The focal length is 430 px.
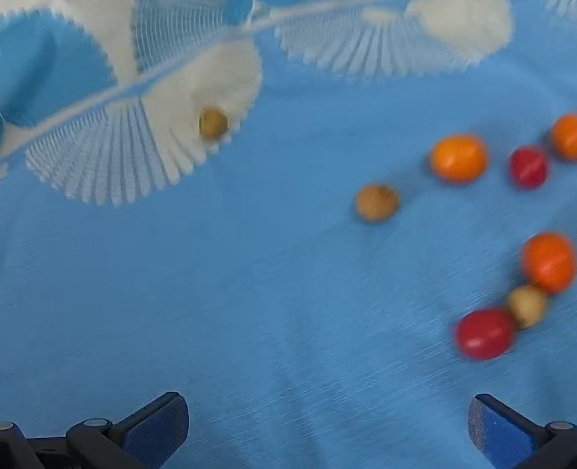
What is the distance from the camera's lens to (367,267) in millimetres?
265

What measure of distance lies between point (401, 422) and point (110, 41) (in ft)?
1.381

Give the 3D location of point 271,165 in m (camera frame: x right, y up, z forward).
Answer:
(-0.014, 0.054, 0.333)

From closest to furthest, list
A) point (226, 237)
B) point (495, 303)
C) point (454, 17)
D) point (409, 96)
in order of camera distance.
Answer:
1. point (495, 303)
2. point (226, 237)
3. point (409, 96)
4. point (454, 17)

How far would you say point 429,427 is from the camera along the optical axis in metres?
0.202

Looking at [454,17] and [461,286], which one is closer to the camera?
[461,286]

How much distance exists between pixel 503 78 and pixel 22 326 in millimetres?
457

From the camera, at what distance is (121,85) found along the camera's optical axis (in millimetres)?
404

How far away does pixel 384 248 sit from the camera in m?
0.270

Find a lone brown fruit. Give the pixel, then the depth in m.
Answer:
(213, 123), 0.359 m

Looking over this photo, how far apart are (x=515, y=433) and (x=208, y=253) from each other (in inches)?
9.52

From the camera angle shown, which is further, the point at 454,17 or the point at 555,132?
the point at 454,17

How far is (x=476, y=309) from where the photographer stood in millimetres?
233

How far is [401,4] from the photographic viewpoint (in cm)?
42.0

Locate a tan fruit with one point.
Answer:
(377,201)

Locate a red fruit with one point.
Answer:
[527,167]

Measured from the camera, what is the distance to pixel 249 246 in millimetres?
296

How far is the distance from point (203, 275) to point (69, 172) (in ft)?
0.578

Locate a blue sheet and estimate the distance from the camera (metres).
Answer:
(256, 300), 0.271 metres

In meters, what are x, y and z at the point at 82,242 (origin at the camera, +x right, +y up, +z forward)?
(-0.170, -0.002, 0.327)

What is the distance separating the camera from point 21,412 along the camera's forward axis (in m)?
0.261
